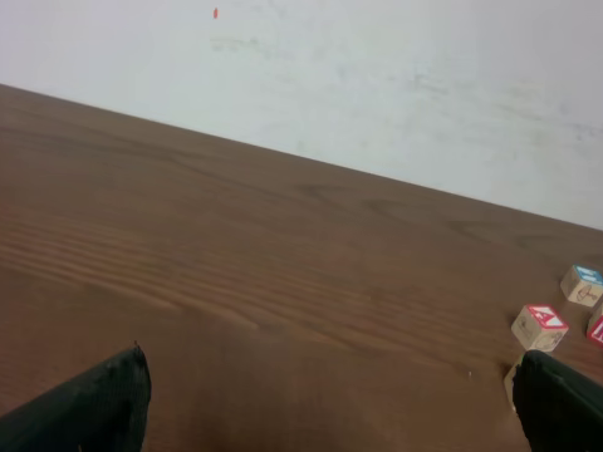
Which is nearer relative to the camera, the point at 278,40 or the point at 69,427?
the point at 69,427

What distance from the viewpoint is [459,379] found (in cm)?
30.7

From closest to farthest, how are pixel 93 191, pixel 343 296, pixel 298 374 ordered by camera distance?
1. pixel 298 374
2. pixel 343 296
3. pixel 93 191

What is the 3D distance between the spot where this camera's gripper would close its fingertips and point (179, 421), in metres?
0.189

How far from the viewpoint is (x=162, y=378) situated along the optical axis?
0.881 feet

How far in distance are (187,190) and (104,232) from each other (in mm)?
113

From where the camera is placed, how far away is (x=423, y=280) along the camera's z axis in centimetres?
40.7

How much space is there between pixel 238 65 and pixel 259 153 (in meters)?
0.120

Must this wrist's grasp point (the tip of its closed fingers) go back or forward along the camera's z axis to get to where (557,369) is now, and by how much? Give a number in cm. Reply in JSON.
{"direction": "back", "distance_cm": 1.8}

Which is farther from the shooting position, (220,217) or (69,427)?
(220,217)

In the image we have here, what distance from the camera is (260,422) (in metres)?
0.253

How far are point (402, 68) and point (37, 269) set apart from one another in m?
0.457

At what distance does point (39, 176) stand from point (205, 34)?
0.268 meters

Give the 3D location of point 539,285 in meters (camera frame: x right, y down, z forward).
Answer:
(0.267, 0.067, 0.436)

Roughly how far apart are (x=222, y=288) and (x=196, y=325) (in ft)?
0.150

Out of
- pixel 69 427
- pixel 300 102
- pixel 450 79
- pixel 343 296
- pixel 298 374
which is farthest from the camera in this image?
pixel 300 102

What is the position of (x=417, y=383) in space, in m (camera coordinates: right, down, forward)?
(0.087, 0.117, 0.297)

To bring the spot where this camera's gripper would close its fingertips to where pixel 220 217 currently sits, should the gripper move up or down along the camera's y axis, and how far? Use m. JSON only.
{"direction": "up", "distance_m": 0.043}

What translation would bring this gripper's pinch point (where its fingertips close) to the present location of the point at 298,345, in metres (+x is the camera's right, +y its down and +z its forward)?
(-0.008, 0.057, 0.215)

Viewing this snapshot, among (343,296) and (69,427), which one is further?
(343,296)

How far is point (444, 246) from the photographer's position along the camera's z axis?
46.9cm

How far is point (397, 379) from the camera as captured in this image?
29.7 cm

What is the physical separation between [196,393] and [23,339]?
11.8 cm

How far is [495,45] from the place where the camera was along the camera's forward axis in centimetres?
49.3

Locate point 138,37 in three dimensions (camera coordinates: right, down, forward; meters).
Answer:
(-0.216, -0.252, 0.559)

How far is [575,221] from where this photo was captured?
1.950 ft

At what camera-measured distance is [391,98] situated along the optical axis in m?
0.546
